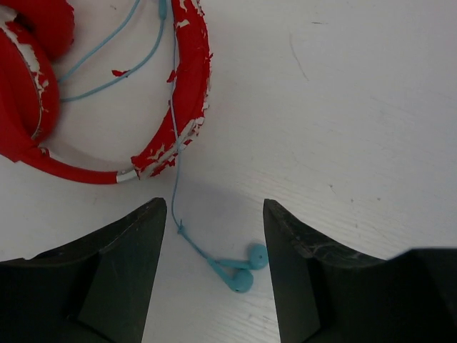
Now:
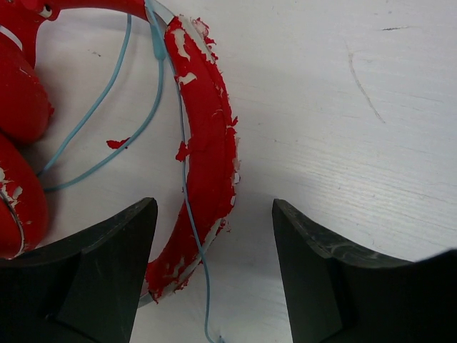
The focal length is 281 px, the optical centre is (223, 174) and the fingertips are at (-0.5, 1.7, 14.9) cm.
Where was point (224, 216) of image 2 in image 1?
[197, 118]
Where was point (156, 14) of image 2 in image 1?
out of view
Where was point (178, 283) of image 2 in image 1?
[158, 163]
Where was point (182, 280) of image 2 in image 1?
[161, 161]
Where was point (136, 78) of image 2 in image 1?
[140, 31]
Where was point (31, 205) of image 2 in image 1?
[51, 98]
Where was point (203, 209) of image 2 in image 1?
[183, 112]
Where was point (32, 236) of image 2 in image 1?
[46, 125]
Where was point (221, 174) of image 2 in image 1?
[197, 88]
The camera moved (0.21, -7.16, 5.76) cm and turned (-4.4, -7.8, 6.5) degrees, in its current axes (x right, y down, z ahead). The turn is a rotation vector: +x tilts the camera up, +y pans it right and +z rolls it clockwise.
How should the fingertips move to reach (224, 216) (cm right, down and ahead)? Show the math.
Match in image 1: (197, 118)
Lens distortion: small
With the camera's turn undone = (197, 118) rotated by (4.4, 7.8, -6.5) degrees = (228, 97)
Parallax in y = 97 - 216 = -119 px
Pixels from centre = 97 - 174 = -77 px
Depth = (focal length * move down - pixels from centre * move ahead) / parallax = (281 * (-7.16) - (-77) * 5.76) / (-119) = (-2011.96 - (-443.52)) / (-119) = -1568.44 / (-119) = 13.2 cm
Right of the camera = (x - centre x) * depth / focal length = (224 - 223) * 13.2 / 281 = 0.0 cm
Down from the camera = (y - centre y) * depth / focal length = (216 - 174) * 13.2 / 281 = 2.0 cm
Offset = (right, down, depth) - fingertips = (0.0, 2.0, 13.2) - (-0.5, 1.7, 14.9) = (0.5, 0.3, -1.7) cm
Between the fingers? maybe
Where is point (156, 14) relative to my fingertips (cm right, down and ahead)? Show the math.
Match in image 1: out of view, so can't triangulate
Depth by eye ≈ 13.3 cm
Right of the camera = (x - centre x) * depth / focal length = (156 - 223) * 13.3 / 281 = -3.2 cm
Down from the camera = (y - centre y) * depth / focal length = (14 - 174) * 13.3 / 281 = -7.6 cm
Offset = (right, down, depth) - fingertips = (-3.2, -7.6, 13.3) - (-0.5, 1.7, 14.9) = (-2.7, -9.3, -1.6) cm
Between the fingers? no
